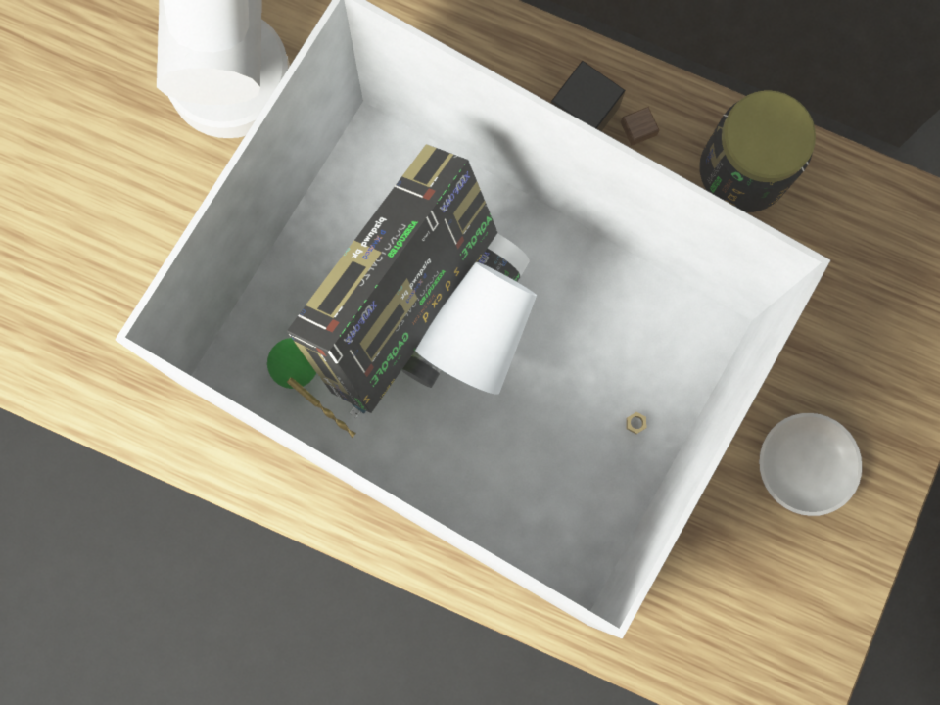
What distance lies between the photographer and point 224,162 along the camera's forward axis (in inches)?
45.50

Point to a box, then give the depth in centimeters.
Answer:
[395,278], 95.9 centimeters

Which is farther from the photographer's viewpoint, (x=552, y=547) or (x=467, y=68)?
(x=552, y=547)

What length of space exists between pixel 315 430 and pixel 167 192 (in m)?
0.25

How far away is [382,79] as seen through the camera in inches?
42.49

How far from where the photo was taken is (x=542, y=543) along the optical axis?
110.2cm

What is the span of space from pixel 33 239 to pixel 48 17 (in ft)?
0.67

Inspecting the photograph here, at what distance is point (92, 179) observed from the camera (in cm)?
115.1

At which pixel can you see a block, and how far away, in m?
[589,96], 1.122 m

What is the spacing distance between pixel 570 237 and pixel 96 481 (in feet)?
3.21

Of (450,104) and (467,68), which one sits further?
(450,104)

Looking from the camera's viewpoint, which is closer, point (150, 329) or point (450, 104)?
point (150, 329)

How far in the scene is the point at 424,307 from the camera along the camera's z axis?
1.01 meters

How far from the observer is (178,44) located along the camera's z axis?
1.03 meters

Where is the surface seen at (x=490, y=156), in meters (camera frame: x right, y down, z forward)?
(0.017, -0.166, 1.110)

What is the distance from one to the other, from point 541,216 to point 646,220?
0.13 m

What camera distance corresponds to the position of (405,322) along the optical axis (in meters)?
0.99

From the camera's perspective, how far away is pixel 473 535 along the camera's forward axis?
1102mm

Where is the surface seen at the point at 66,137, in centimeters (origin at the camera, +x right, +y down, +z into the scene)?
(-35.5, -18.9, 115.7)
